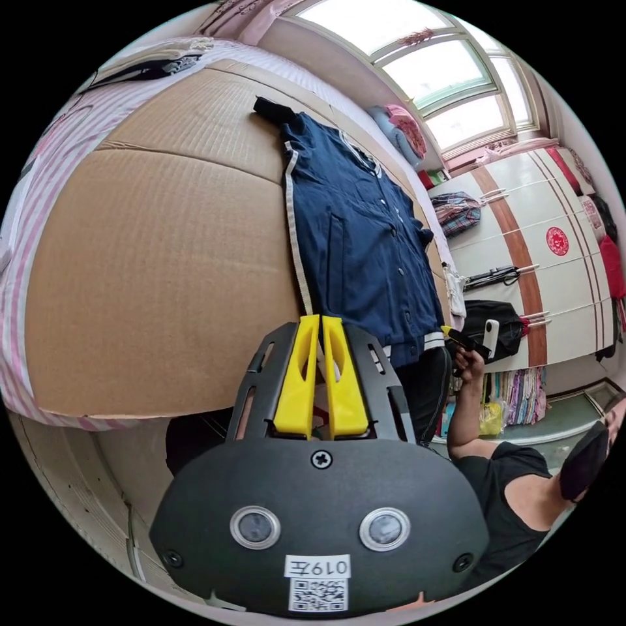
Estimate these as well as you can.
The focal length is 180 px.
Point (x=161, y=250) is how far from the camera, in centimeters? 11 cm
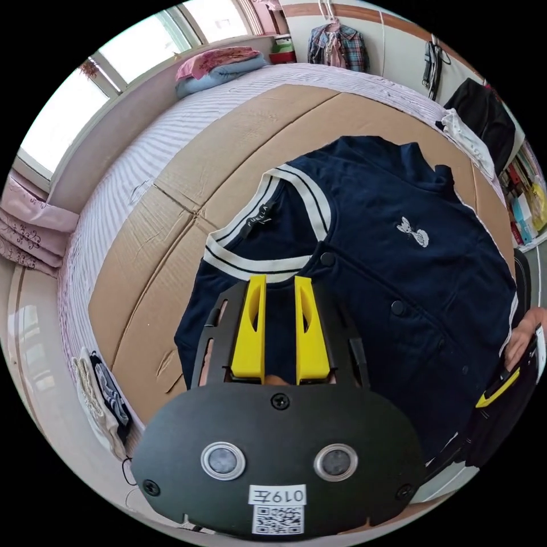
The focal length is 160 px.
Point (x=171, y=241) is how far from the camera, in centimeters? 27 cm
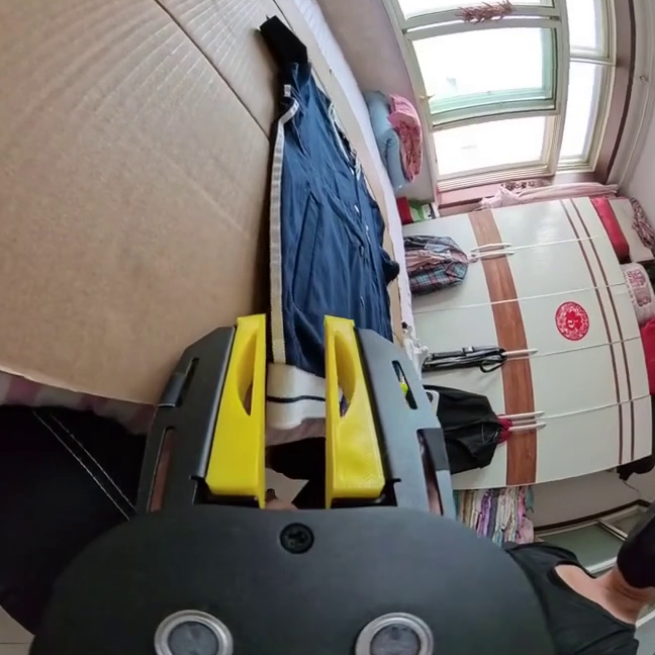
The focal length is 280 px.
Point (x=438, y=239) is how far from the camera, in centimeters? 246 cm
